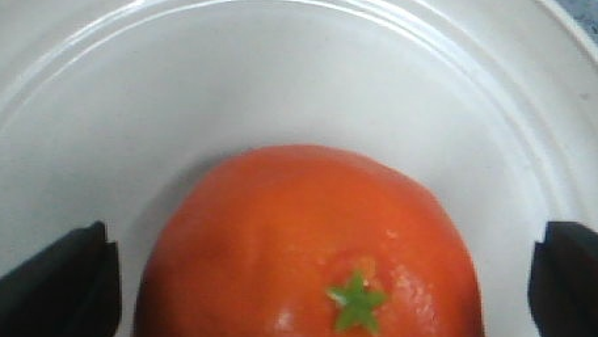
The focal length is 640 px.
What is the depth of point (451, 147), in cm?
18.0
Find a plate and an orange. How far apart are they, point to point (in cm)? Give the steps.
Plate: pixel (169, 28), depth ≈ 17.2 cm
Orange: pixel (308, 321), depth ≈ 10.3 cm
Offset across the image ≈ 6.8 cm
Depth offset = 17.2 - 10.3 = 6.9 cm
Straight-line distance = √(offset across the image² + depth offset²) = √(6.8² + 6.9²) = 9.7 cm
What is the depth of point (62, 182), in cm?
15.8
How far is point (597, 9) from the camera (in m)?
0.21
